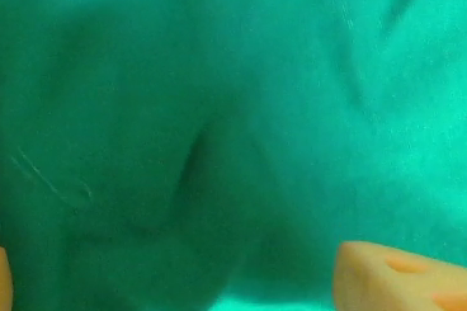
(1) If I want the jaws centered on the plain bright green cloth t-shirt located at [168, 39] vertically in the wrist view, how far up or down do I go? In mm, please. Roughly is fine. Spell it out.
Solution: Thirty millimetres up
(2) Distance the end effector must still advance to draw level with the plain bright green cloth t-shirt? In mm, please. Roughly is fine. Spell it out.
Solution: Forty-two millimetres
